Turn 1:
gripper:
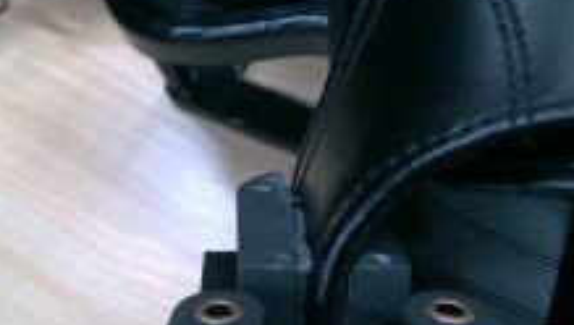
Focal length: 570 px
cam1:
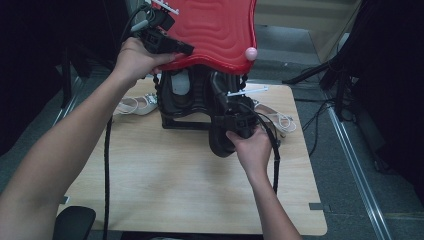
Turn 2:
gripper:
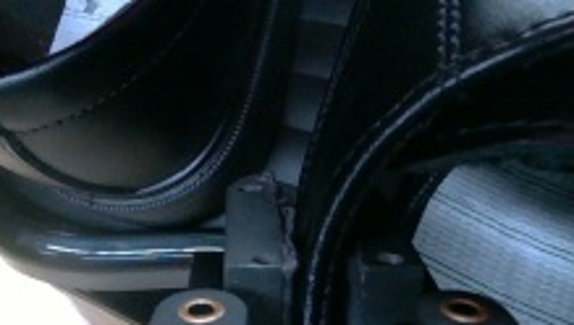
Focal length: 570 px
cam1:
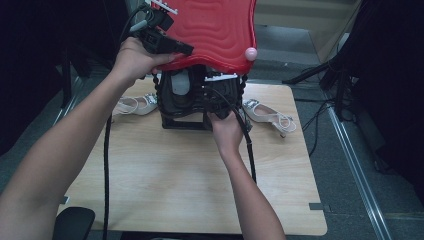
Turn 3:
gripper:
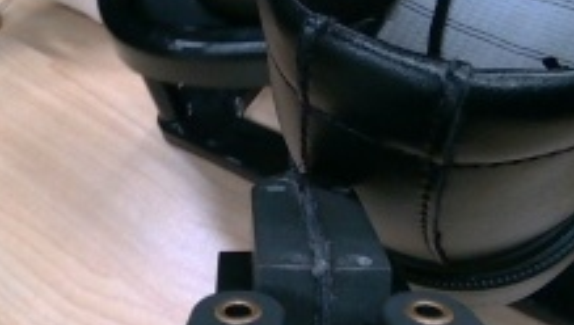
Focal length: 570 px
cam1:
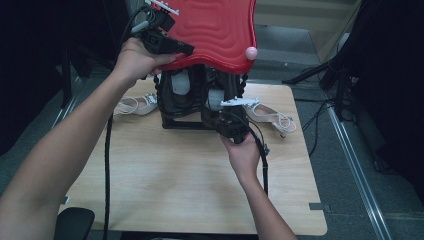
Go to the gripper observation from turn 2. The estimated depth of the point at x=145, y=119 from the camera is 0.128 meters.
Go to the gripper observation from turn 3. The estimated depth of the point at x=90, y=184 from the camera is 0.322 meters.
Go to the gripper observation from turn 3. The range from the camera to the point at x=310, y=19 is 0.081 meters.
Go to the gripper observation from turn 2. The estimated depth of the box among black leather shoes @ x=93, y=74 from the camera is 0.107 meters.
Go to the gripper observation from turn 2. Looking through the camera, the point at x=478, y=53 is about 0.071 meters away.
